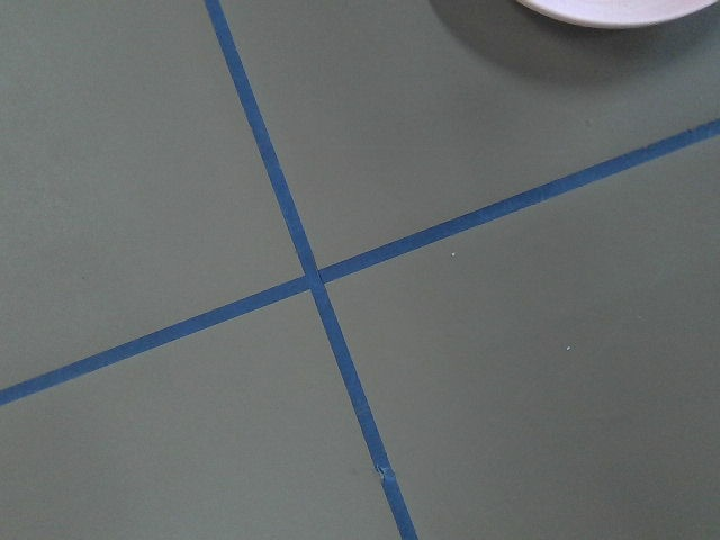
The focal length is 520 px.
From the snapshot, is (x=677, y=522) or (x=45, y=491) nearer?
(x=677, y=522)

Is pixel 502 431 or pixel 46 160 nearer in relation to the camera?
pixel 502 431

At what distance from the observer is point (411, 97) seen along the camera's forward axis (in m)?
0.35

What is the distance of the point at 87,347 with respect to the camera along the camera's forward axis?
36.1 cm

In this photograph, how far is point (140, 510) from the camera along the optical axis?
0.35 meters

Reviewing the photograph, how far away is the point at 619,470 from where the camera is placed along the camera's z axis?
1.108 feet

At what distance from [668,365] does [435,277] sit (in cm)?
16.0

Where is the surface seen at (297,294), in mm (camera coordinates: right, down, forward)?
(-42, 15, 354)

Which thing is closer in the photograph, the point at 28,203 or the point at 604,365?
the point at 604,365

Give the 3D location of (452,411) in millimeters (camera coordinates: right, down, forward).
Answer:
(61, 92, 345)

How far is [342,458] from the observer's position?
348 millimetres

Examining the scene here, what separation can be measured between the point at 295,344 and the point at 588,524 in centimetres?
22.4

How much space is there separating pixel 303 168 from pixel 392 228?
0.242ft

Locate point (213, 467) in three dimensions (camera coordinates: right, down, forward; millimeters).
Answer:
(-99, 132, 353)

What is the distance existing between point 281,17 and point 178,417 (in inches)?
11.20

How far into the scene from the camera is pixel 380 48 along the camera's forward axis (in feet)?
1.17

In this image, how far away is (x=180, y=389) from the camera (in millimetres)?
356

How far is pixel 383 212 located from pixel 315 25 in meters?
0.14

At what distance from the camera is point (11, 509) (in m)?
0.36

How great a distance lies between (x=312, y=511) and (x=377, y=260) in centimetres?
17.3

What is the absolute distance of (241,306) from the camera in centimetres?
35.6
